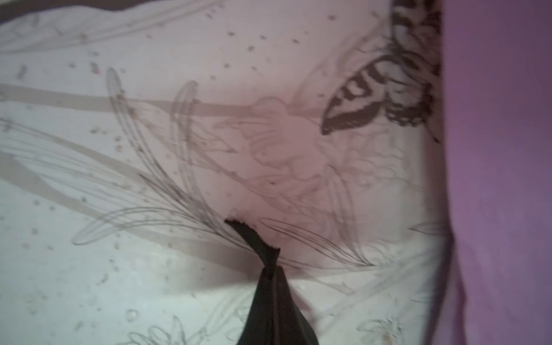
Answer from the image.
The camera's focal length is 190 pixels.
Can you tell me whether the point at (137, 104) or the point at (441, 107) is closer to the camera?
=> point at (137, 104)
Report the depth value at the point at (316, 200). Measure in centimeters. Digits only.
=> 10.0
For this image, determine the depth of the point at (407, 146). Measure in centimeters. Digits only.
=> 10.2
Does the point at (200, 327) sit beyond the 5 centimeters mark from the camera? True or false?
=> true
